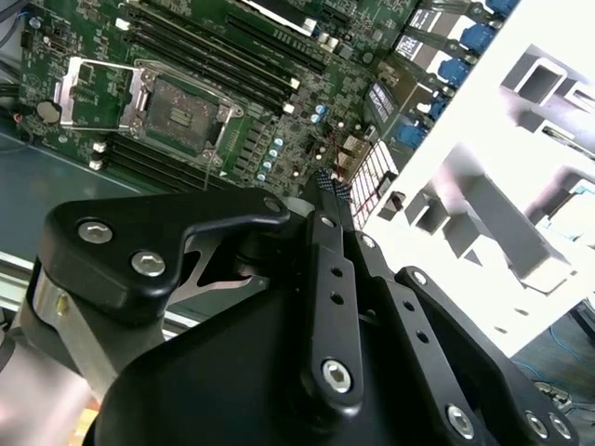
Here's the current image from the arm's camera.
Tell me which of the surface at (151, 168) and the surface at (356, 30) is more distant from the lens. The surface at (151, 168) is deeper.
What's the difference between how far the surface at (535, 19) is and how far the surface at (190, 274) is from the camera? 67 mm behind.
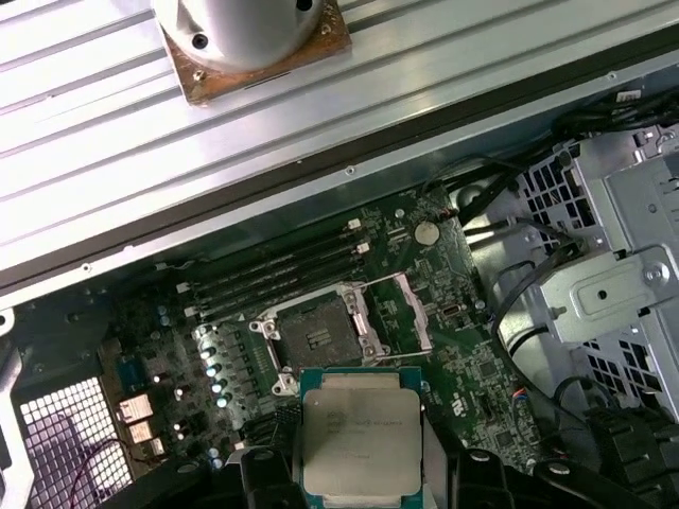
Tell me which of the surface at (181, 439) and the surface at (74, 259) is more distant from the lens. The surface at (181, 439) is deeper.
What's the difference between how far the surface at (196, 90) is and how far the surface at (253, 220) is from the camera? 163 mm behind.
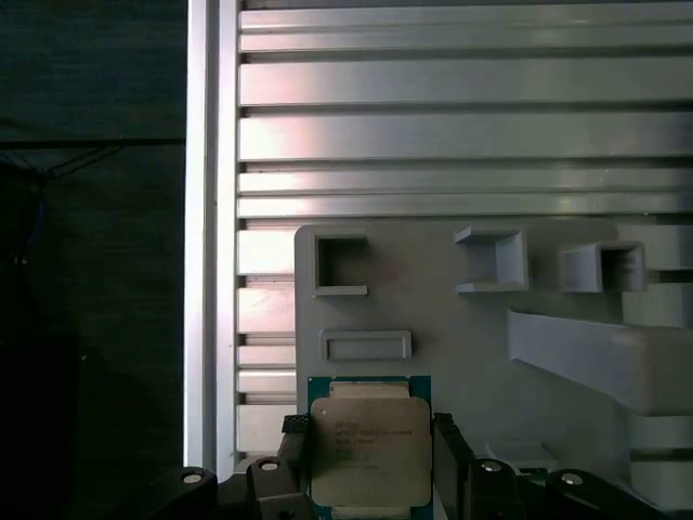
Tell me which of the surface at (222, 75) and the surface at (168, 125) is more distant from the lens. The surface at (168, 125) is deeper.
